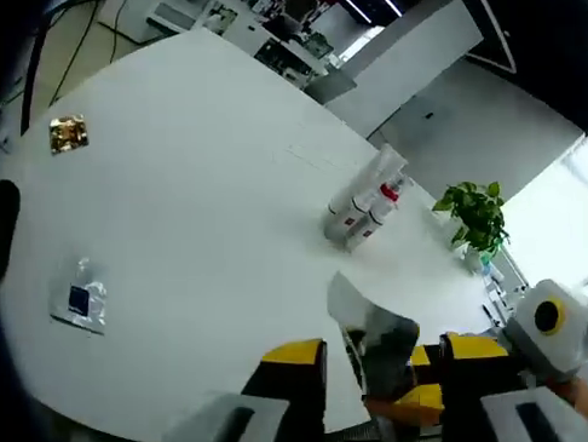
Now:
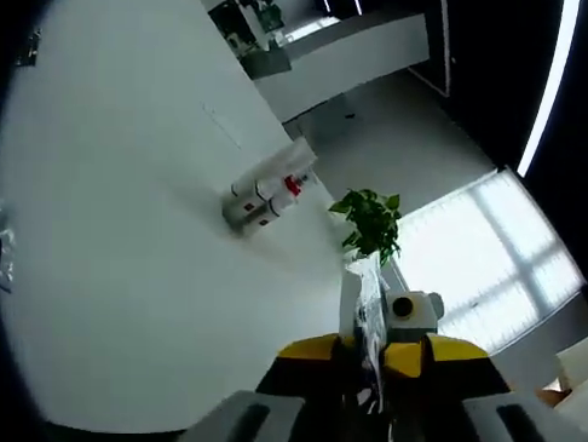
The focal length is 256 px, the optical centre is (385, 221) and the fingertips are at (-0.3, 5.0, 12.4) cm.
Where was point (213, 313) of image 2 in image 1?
[324, 328]
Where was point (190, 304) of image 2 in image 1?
[299, 323]
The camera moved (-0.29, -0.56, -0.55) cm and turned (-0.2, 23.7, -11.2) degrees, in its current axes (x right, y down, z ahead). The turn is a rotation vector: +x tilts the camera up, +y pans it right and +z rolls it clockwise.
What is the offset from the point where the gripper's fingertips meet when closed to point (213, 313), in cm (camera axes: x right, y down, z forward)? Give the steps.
Match in image 1: (324, 328)
Lens distortion: too large to triangulate
Depth ~ 24.9 cm
Right of the camera ~ -21.3 cm
Down from the camera ~ 11.4 cm
Offset = (right, down, depth) - fingertips = (-21.3, 11.4, 24.9) - (-0.3, 5.0, 12.4) = (-21.0, 6.4, 12.5) cm
Between the fingers? no
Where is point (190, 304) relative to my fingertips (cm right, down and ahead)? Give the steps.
Match in image 1: (299, 323)
Lens distortion: too large to triangulate
Depth ~ 21.6 cm
Right of the camera ~ -22.2 cm
Down from the camera ~ 9.5 cm
Offset = (right, down, depth) - fingertips = (-22.2, 9.5, 21.6) - (-0.3, 5.0, 12.4) = (-21.9, 4.5, 9.2) cm
Between the fingers? no
